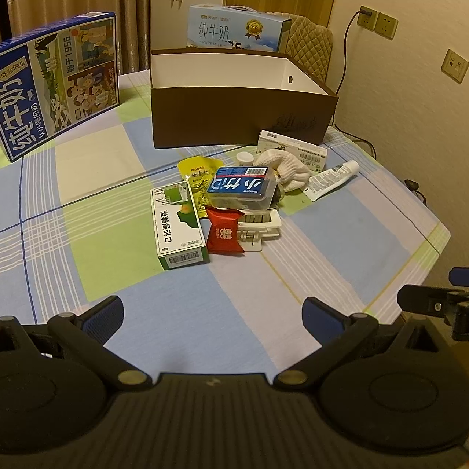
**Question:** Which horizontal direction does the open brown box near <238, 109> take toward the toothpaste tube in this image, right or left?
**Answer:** Right.

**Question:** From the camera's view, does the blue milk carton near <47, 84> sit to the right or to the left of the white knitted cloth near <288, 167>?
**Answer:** Left.

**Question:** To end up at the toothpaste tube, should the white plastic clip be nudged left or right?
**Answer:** Right.

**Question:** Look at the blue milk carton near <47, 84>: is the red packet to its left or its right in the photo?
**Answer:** Right.

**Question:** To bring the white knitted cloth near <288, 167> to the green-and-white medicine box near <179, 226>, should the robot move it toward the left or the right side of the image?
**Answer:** Left.

